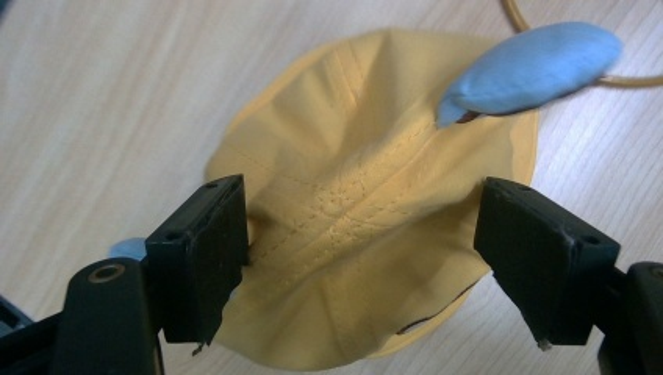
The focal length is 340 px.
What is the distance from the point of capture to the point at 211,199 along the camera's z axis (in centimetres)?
8.5

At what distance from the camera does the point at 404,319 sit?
0.385 feet

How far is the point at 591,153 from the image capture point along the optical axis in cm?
20.2

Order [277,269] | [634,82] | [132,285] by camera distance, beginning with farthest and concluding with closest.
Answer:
[634,82] → [277,269] → [132,285]

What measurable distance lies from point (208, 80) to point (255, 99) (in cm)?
3.7

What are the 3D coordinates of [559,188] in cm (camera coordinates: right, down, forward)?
(13.9, 0.1, 20.4)

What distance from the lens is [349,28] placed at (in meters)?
0.22

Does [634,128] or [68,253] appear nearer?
[634,128]

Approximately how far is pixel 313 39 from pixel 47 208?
226 millimetres

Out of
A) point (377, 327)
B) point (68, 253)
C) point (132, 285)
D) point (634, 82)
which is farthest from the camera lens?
point (68, 253)

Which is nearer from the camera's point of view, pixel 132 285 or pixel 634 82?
pixel 132 285

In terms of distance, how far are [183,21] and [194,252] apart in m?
0.22

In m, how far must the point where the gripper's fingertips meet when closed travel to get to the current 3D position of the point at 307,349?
0.06

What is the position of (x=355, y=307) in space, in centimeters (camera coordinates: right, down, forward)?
(0.9, 4.2, 11.8)

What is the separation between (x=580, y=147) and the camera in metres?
0.20

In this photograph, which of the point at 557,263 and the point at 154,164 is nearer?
the point at 557,263

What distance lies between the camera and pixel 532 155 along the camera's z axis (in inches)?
7.84

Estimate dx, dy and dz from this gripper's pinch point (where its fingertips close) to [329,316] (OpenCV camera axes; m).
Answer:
(-0.011, 0.037, 0.002)

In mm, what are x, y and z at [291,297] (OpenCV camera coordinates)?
(-12, 34, 104)

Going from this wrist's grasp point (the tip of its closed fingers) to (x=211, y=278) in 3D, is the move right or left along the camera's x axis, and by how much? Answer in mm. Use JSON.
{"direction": "left", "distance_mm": 38}

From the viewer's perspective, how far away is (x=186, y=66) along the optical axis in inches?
9.13

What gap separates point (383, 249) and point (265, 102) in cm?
14.4

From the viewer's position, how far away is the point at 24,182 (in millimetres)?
246

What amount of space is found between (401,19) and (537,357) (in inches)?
8.91

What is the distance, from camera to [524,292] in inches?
3.14

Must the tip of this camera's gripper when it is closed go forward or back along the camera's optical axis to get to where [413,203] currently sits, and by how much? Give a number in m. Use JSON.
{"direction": "back", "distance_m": 0.021}

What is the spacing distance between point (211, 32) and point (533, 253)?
0.765ft
